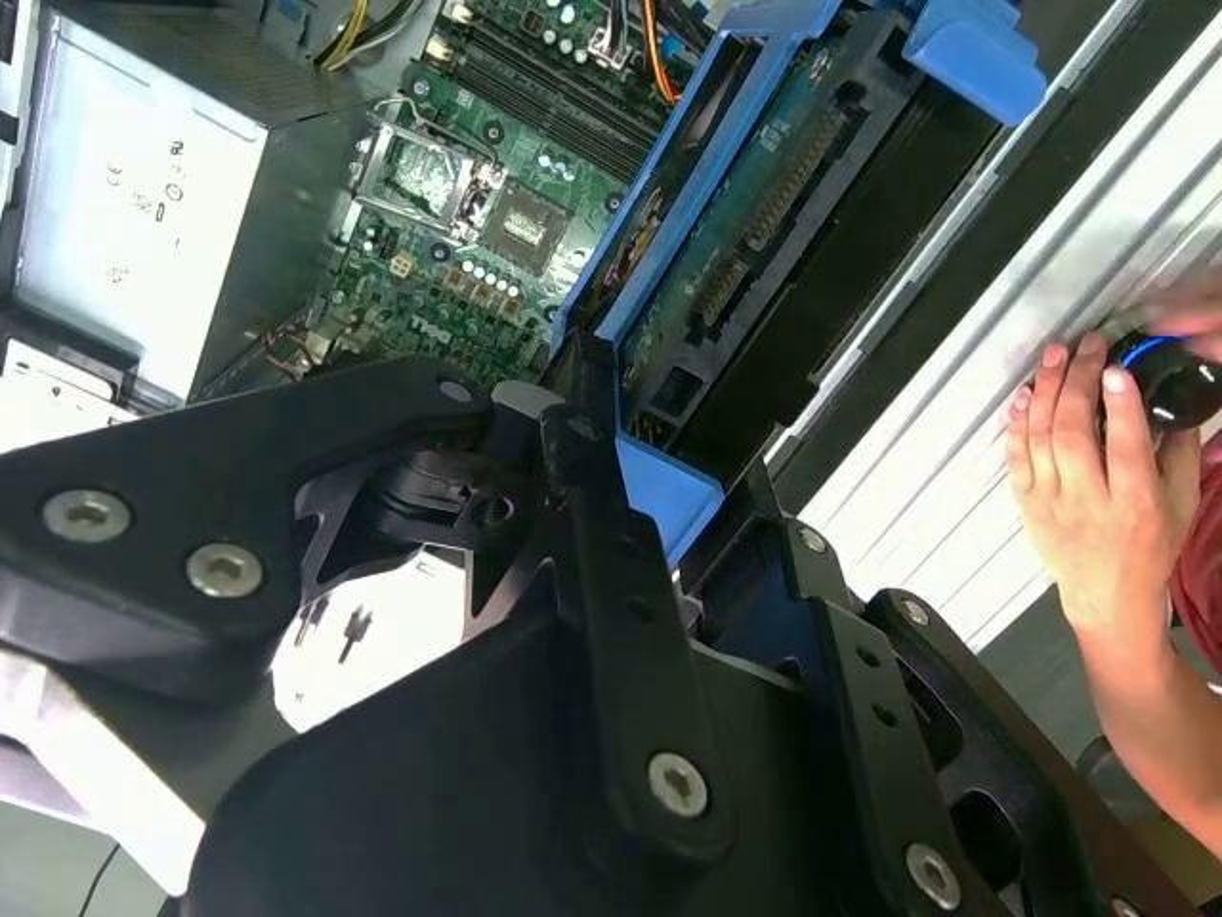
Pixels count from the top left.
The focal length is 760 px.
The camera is 451 millimeters above the tabletop.
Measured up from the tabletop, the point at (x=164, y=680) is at 408 millimeters.
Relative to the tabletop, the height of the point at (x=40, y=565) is 406 millimeters.
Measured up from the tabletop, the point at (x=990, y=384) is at 0 millimeters.
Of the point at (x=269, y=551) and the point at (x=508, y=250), the point at (x=508, y=250) is lower.
